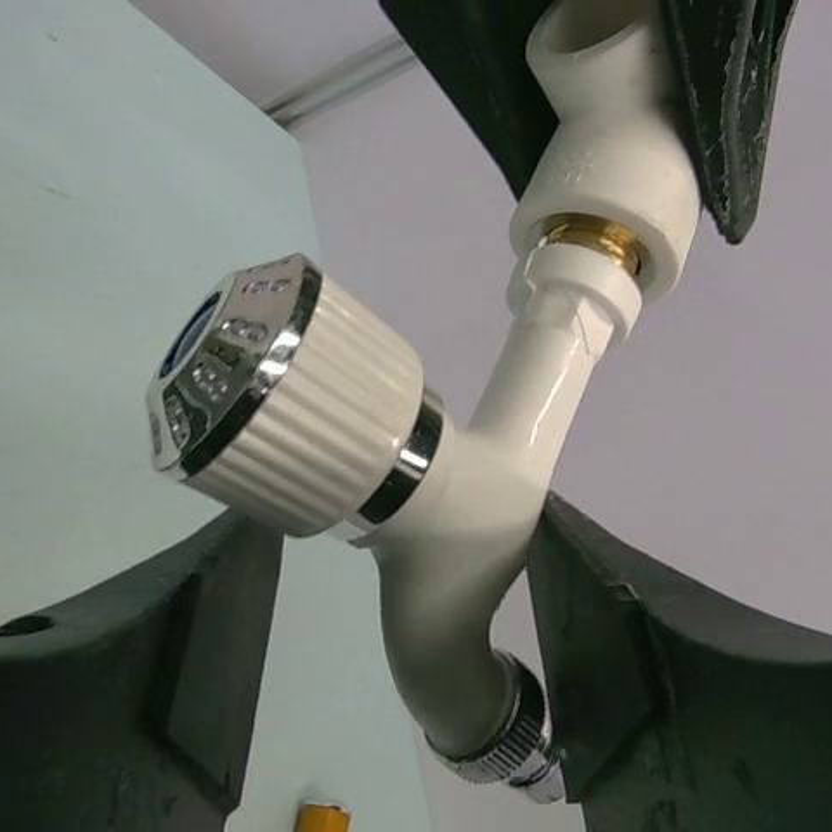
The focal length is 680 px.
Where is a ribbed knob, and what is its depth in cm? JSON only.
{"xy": [285, 394], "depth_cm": 9.4}
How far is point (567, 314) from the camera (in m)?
0.128
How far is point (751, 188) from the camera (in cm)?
14.1
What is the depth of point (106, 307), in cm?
49.0
